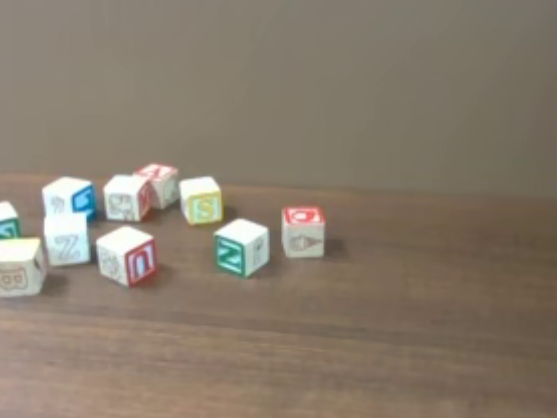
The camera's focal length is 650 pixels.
### From where this photo was taken, how far away is point 31,412?
[A] 3 inches
[B] 7 inches
[C] 14 inches
[D] 2 inches
[C]

### Could you work out the distance between point 555,145 and point 232,214?
[A] 8 inches
[B] 12 inches
[B]

### Depth of point 264,131 from the viewer?
[A] 24 inches
[B] 15 inches
[A]

### Depth reading at point 393,230?
[A] 88 inches
[B] 35 inches
[C] 22 inches
[D] 55 inches
[C]

### What's the depth to point 555,145?
[A] 23 inches
[B] 35 inches
[A]

### Can you measure point 264,131 to point 535,356?
[A] 22 inches
[B] 36 inches
[C] 62 inches
[D] 13 inches
[D]

### Which is closer to the camera if you compare point 535,356 and point 232,214?
[A] point 232,214
[B] point 535,356
[B]

